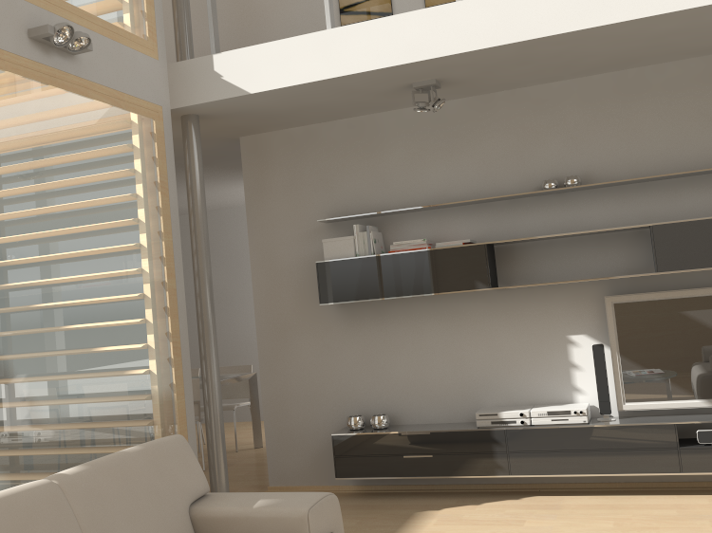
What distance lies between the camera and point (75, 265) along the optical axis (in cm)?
430

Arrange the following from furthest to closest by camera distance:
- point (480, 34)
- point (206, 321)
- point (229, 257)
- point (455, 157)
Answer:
point (229, 257)
point (455, 157)
point (206, 321)
point (480, 34)

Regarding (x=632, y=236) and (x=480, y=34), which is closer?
(x=480, y=34)

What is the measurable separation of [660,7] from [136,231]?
313 centimetres

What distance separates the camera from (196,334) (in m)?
10.8

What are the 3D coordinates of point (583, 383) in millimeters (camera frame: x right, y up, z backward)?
(1487, -766, -5611)

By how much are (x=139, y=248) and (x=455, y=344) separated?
229 centimetres

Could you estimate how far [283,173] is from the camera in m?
6.32

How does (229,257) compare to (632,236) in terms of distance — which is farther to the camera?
(229,257)

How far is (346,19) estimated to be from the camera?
6.16 metres

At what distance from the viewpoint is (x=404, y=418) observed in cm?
599

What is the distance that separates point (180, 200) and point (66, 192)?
5289 mm

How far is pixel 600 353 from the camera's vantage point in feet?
17.9

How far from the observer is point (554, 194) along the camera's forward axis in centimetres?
568

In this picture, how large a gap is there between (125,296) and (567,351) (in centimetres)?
288

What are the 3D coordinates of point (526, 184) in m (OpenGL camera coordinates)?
(1.15, 0.56, -5.74)

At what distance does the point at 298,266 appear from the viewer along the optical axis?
20.6ft

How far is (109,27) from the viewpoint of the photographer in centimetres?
481

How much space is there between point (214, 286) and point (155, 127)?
5.70 m

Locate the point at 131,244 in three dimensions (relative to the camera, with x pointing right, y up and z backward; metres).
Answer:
(-1.30, 0.13, -4.81)

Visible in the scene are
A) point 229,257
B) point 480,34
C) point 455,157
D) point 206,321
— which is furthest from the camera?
point 229,257

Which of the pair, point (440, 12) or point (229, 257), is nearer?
point (440, 12)

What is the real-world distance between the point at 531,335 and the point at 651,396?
2.74 ft
